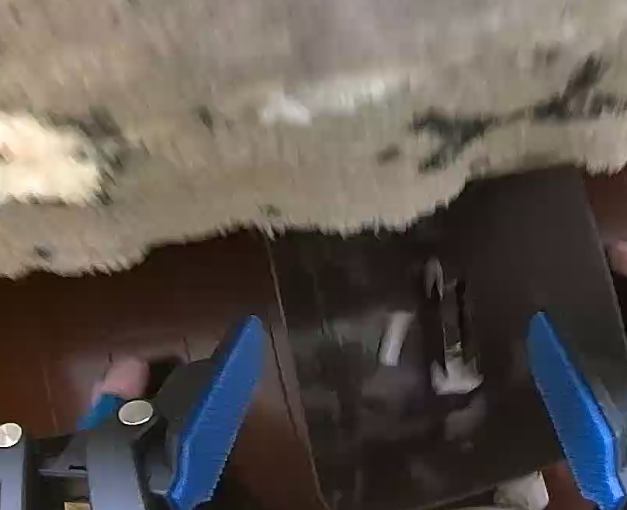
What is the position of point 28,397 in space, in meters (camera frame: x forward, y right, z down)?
(0.474, -0.341, 0.174)

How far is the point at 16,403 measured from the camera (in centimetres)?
47.5

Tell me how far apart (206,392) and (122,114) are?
0.238ft

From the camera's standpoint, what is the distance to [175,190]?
6.32 inches

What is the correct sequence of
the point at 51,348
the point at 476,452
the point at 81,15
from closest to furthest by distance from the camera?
the point at 81,15
the point at 476,452
the point at 51,348

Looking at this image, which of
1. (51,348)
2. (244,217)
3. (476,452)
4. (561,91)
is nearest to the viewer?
(561,91)

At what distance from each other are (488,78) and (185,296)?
0.422 meters

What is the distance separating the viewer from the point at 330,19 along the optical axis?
3.90 inches

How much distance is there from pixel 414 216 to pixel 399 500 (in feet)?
0.561

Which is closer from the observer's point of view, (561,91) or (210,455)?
(210,455)

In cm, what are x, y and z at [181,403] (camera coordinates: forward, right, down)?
(9.4, -2.8, 3.1)

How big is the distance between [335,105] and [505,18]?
0.172 ft

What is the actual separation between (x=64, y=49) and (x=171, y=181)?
0.068 meters

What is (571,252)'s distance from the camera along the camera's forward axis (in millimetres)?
258

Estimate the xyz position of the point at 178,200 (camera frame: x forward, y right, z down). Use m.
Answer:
(0.170, -0.050, -0.019)

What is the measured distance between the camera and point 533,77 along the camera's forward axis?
133 mm

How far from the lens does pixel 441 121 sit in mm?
152

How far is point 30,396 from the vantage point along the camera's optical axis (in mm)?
474

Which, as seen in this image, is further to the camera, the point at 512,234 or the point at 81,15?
the point at 512,234

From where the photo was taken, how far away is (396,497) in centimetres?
25.7

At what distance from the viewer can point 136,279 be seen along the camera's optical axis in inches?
19.54

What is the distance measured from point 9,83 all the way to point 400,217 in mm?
168

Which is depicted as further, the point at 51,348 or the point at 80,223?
the point at 51,348
